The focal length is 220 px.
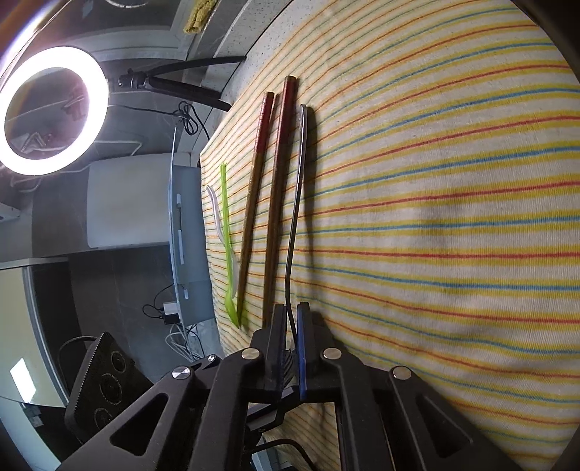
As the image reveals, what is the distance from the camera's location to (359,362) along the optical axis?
2.84 inches

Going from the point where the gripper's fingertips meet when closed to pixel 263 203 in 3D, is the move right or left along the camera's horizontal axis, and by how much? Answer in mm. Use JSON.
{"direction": "left", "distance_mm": 21}

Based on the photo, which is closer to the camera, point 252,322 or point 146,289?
point 252,322

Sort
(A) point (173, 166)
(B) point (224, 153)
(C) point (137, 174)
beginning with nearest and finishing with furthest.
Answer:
(B) point (224, 153) < (A) point (173, 166) < (C) point (137, 174)

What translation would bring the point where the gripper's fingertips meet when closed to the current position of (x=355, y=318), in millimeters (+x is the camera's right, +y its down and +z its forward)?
(27, -7, -37)

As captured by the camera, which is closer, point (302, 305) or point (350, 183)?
point (350, 183)

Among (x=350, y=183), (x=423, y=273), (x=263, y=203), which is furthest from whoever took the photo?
(x=263, y=203)

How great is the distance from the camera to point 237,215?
199 millimetres

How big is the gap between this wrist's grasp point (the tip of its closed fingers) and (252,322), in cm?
8.0

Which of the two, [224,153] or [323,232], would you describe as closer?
[323,232]

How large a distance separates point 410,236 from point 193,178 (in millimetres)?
323

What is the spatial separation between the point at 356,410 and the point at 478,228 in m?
0.062

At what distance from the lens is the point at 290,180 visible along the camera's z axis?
0.415ft

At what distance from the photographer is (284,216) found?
13.6 cm

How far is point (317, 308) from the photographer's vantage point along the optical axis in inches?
4.51

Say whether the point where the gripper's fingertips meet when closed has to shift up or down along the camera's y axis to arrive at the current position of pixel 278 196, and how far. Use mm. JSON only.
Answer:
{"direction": "up", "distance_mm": 71}

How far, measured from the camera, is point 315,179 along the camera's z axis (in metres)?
0.106

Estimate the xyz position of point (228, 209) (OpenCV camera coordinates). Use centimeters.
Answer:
(-6.4, -4.3, 21.7)

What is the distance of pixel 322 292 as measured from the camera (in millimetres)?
110

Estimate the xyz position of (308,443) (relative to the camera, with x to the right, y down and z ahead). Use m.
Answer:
(0.013, 0.152, 0.128)

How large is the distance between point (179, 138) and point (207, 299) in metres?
0.477

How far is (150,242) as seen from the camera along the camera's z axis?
57.8 centimetres

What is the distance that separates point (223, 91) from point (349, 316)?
44.8 centimetres

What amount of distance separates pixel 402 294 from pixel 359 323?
27mm

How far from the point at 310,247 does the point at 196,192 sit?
0.865ft

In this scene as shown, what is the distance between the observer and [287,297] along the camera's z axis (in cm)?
12.6

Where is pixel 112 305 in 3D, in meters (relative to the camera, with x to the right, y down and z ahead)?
(-0.744, 0.224, 0.693)
